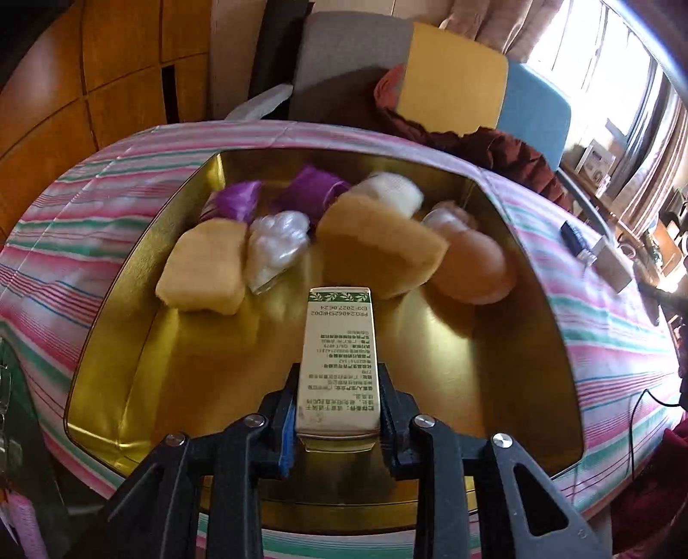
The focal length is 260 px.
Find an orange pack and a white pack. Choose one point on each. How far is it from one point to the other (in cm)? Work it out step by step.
Orange pack: at (473, 267), depth ≈ 16.9 cm
White pack: at (275, 250), depth ≈ 15.2 cm
Offset across the image ≈ 13.3 cm
Depth offset = 16.9 − 15.2 = 1.7 cm
Straight-line distance = √(offset across the image² + depth offset²) = √(13.3² + 1.7²) = 13.4 cm
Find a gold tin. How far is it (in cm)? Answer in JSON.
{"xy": [129, 366], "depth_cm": 12.6}
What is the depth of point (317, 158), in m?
0.233
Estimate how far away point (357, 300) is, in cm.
12.0
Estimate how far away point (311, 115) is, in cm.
78.1
